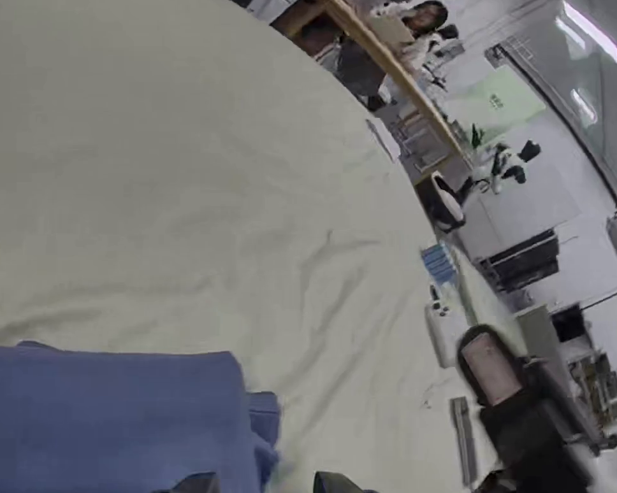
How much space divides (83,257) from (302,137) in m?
0.45

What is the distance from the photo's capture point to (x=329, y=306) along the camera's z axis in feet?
1.30

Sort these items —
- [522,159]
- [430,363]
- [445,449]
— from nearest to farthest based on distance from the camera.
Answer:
[445,449], [430,363], [522,159]

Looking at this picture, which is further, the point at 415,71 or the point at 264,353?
the point at 415,71

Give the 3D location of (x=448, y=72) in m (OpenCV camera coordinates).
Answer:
(2.613, -3.292, 6.085)

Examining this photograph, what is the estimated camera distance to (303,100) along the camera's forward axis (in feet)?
2.31

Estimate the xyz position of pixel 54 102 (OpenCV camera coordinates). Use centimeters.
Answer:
(-20.0, -13.1, 23.9)

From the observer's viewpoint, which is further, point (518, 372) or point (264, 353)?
point (264, 353)

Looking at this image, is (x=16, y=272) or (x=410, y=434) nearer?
(x=16, y=272)

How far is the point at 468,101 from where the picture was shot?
4.86 m

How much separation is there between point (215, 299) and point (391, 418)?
265 mm

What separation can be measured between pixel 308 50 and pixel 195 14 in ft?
5.97

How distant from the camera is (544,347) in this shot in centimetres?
286.3

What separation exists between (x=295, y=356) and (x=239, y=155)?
23.5cm

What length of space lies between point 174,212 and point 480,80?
5918 millimetres

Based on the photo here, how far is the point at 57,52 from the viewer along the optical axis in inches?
10.49

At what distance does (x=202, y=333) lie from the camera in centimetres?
24.7

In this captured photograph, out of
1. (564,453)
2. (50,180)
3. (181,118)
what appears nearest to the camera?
(564,453)

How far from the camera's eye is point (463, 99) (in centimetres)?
492.6

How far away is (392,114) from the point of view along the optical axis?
15.711ft

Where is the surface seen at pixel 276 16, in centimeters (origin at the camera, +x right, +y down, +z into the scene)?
(-9.5, -93.1, 129.3)

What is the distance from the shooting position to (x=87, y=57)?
0.29 meters

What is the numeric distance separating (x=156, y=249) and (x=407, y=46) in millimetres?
2460
